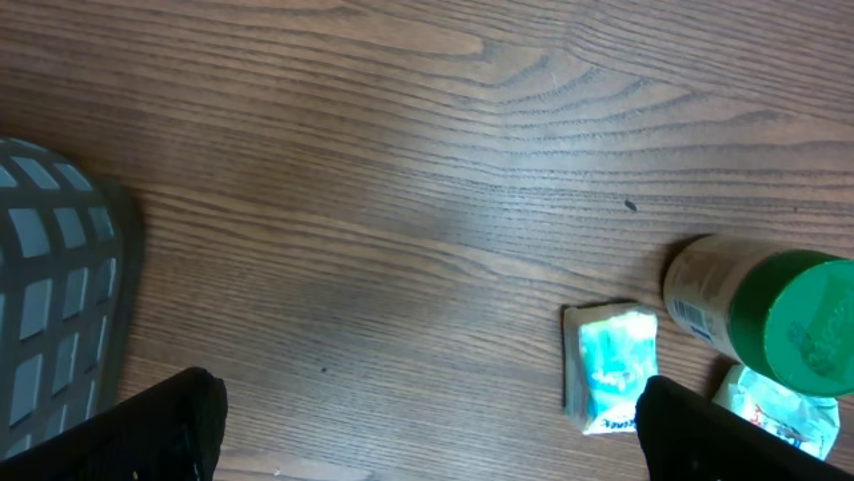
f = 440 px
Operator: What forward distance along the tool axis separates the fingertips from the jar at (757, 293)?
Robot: 0.100 meters.
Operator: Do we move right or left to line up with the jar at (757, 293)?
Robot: Right.
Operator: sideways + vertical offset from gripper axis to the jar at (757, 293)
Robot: Right 0.155 meters, down 0.038 meters.
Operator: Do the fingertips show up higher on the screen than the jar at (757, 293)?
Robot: No.
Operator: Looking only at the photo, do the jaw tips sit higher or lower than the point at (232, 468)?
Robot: Higher.
